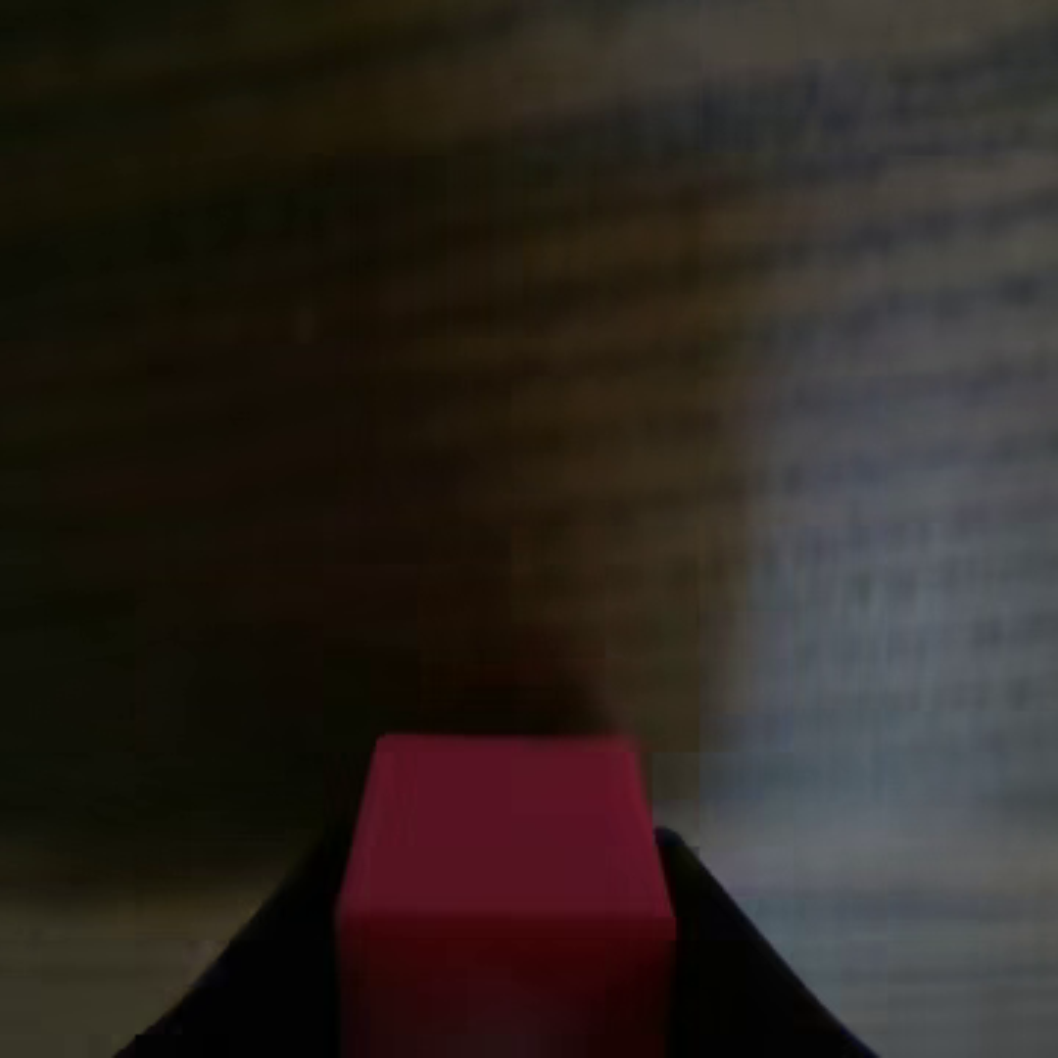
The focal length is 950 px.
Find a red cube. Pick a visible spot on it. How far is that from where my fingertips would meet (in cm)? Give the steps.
Where the fingertips would meet: at (494, 882), depth ≈ 9.7 cm
Red cube: at (501, 912), depth ≈ 7.4 cm
Ahead = object depth - fingertip depth = 7.4 - 9.7 = -2.3 cm
Right of the fingertips ≈ 0.0 cm
Down from the fingertips ≈ -0.6 cm
Total distance = sqrt(ahead^2 + right^2 + down^2) = sqrt((-2.3)^2 + 0.0^2 + (-0.6)^2) = 2.4 cm
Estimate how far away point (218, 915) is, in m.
0.113
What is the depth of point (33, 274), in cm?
9.0
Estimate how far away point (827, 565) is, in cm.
10.3
